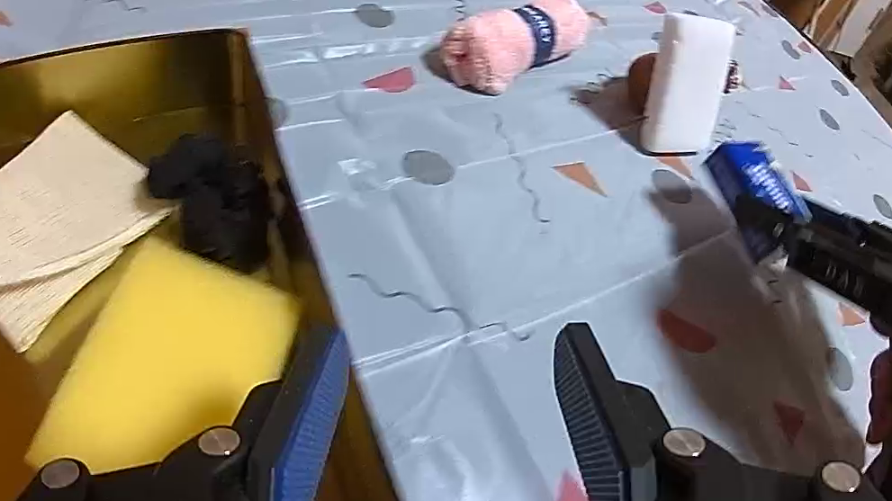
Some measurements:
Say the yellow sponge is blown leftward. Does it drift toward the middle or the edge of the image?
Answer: The edge
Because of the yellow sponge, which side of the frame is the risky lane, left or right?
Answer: Left
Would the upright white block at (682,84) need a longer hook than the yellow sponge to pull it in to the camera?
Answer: Yes
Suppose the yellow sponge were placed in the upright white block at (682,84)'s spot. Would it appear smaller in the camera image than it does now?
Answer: Yes
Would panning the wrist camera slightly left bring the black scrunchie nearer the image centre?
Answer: Yes
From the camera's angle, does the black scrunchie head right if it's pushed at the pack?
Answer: Yes
